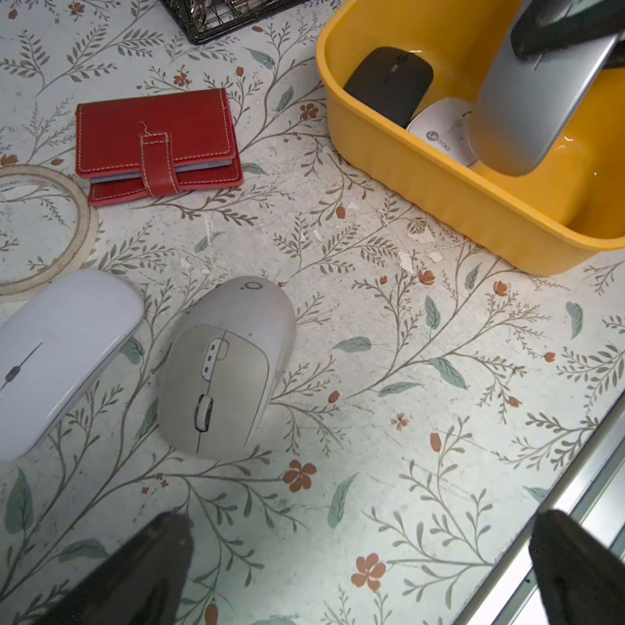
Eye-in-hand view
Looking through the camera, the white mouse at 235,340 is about 0.198 metres away.
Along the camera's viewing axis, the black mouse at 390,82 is 0.287 metres out.
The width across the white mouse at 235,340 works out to 0.061 metres.
